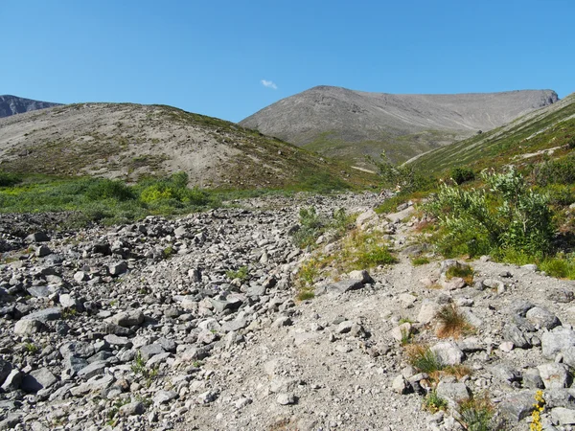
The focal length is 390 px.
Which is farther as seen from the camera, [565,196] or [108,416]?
[565,196]

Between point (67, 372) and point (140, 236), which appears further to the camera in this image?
point (140, 236)

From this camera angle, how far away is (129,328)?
8453mm

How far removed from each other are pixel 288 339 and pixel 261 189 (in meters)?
34.3

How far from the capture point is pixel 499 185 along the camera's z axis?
27.3 ft

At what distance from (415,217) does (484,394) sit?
868 centimetres

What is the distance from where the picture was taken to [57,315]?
8.62m

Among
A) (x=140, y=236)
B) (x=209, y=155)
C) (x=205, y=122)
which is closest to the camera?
(x=140, y=236)

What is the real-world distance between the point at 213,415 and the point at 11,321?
19.7 feet

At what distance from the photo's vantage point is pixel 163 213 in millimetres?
22688

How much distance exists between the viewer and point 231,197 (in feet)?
108

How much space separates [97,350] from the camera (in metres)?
7.60

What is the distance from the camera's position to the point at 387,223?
1311 cm

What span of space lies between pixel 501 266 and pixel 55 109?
90488 mm

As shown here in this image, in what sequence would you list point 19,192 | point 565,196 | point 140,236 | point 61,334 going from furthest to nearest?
point 19,192, point 140,236, point 565,196, point 61,334

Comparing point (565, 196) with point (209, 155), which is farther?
point (209, 155)

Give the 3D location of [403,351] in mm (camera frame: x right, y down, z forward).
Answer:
(1719, 2016, 5770)

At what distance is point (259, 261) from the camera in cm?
1280

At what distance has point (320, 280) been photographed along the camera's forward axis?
965 centimetres

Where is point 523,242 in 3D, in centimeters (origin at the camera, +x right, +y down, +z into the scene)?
(487, 56, 805)

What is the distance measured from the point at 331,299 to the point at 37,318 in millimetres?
6295

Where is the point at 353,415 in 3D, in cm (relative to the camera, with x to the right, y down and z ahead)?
(79, 240, 470)

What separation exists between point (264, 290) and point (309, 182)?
3615 cm
